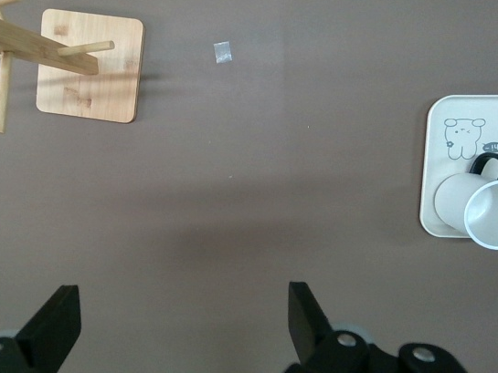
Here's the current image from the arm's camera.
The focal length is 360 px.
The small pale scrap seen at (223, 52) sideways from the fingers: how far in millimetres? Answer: Estimate: 33 millimetres to the right.
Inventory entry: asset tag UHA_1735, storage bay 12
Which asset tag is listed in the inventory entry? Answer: The asset tag is UHA_1735.
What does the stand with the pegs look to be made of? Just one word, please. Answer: Wood
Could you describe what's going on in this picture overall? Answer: A camera looks down on a plain grey-brown surface, with black gripper parts showing along the bottom edge. A wooden stand with pegs is at the upper left, and a white mug lies on its side on a pale tray with a cartoon animal drawing at the right. A small shiny scrap sits near the top, and the rest of the surface is mostly bare.
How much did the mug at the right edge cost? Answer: The photo gives no sign of the mug's price, so I can't tell.
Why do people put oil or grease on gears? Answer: Lubricant cuts friction and wear between the gear teeth, so they run more smoothly and last longer.
